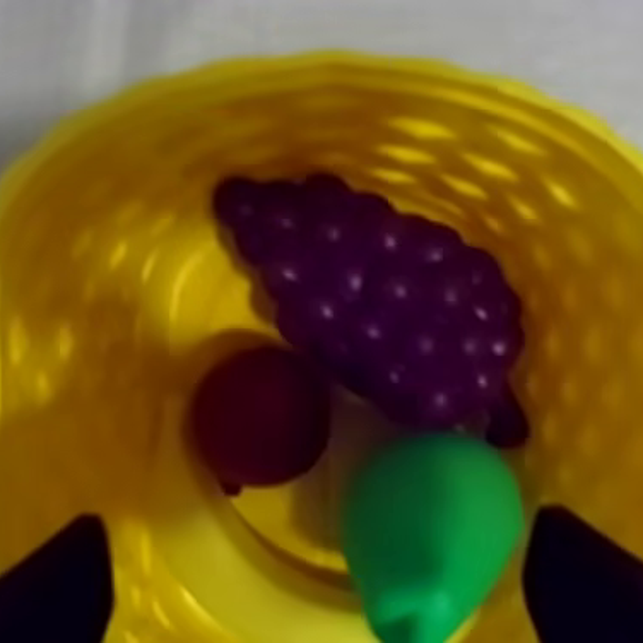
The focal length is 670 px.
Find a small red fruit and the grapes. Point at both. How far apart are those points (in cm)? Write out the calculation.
Small red fruit: pixel (259, 418), depth ≈ 23.4 cm
Grapes: pixel (382, 308), depth ≈ 22.1 cm
Offset across the image ≈ 5.7 cm
Depth offset = 23.4 - 22.1 = 1.3 cm
Straight-line distance = √(offset across the image² + depth offset²) = √(5.7² + 1.3²) = 5.8 cm
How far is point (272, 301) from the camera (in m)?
0.23
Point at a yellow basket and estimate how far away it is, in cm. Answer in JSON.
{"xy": [23, 308], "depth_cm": 17.6}
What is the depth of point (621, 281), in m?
0.17
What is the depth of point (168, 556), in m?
0.25
